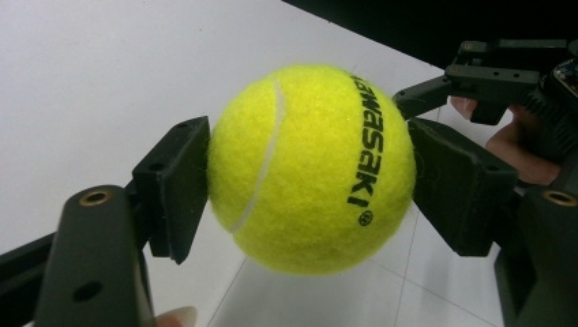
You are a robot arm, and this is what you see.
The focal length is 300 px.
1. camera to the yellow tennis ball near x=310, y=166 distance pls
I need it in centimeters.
6.4 cm
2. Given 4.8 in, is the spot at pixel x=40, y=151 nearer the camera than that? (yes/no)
no
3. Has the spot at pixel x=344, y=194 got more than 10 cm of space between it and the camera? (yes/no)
no
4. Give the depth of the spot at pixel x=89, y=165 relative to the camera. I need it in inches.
7.3 in
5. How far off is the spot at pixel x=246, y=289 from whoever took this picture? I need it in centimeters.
16.2 cm
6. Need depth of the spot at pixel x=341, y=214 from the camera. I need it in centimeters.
6.6 cm
